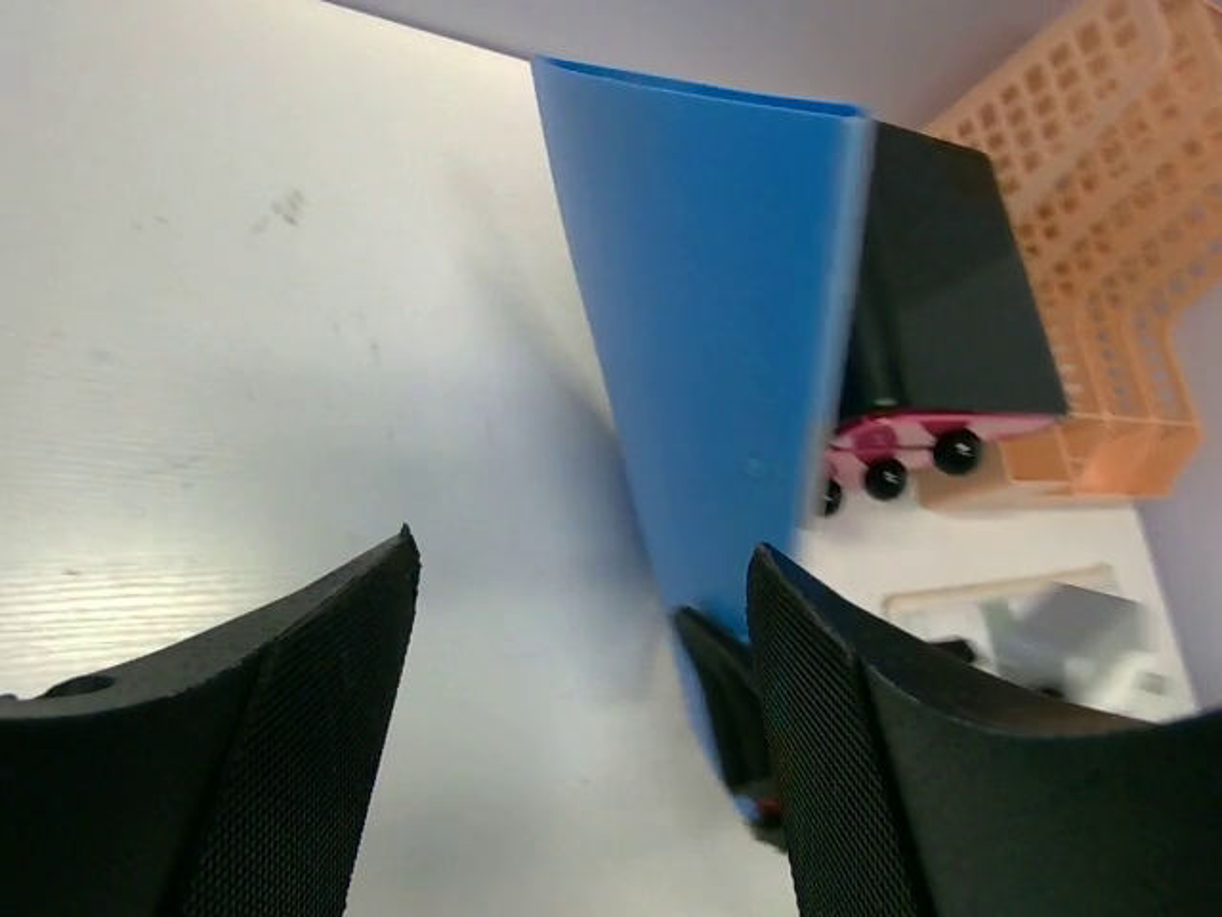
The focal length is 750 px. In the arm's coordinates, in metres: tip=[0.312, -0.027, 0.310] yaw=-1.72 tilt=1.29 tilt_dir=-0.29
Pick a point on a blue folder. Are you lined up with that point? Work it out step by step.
Blue folder: pixel (715, 201)
Going straight down, the gripper lands at: (362, 678)
Gap right in the picture ≈ 0.054 m
Gap up in the picture ≈ 0.126 m
Picture right, in the arm's axes = (cos(yaw), sin(yaw)) = (cos(-1.72), sin(-1.72)) = (-0.149, -0.989)
Picture up, in the arm's axes = (-sin(yaw), cos(yaw)) = (0.989, -0.149)
Move = gap right · picture right + gap up · picture up = 0.054 · (-0.149, -0.989) + 0.126 · (0.989, -0.149) = (0.117, -0.072) m
Target = tip + move = (0.312, -0.027) + (0.117, -0.072) = (0.429, -0.099) m
Distance to move = √(0.117² + (-0.072)²) = 0.137 m
Lined up (within 0.02 m)? 0.137 ≥ 0.02, so no
